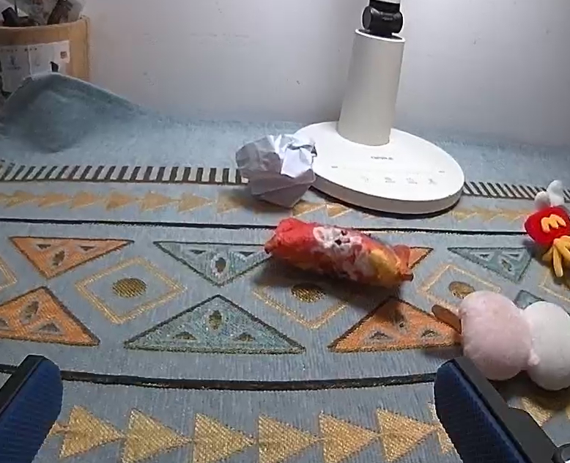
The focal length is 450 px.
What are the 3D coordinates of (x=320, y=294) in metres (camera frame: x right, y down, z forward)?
(0.020, 0.035, 0.249)

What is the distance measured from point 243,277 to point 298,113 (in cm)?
25.1

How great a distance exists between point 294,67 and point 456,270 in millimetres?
260

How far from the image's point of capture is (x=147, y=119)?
41.2 centimetres

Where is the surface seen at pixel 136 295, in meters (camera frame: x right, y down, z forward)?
(-0.079, 0.034, 0.230)

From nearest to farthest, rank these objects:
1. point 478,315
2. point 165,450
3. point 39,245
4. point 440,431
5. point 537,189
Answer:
point 165,450, point 440,431, point 478,315, point 39,245, point 537,189

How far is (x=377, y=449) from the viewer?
0.169 m

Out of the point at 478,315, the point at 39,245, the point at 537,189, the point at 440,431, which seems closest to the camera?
the point at 440,431

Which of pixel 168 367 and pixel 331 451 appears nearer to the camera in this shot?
pixel 331 451

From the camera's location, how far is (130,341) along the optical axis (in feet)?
0.666

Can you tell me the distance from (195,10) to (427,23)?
23.4cm

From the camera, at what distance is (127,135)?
0.395 meters

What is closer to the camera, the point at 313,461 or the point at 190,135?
the point at 313,461

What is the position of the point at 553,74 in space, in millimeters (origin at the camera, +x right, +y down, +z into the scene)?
(329, -187, 452)

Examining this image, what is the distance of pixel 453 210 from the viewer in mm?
348

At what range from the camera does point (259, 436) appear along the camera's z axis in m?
0.170

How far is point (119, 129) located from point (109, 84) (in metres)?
0.058

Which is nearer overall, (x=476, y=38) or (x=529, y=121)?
(x=476, y=38)

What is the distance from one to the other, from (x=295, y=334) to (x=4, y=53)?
324 mm

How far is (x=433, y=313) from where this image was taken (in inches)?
9.58

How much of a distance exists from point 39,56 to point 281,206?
236 mm

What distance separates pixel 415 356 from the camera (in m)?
0.216

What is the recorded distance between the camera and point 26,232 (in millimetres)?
262
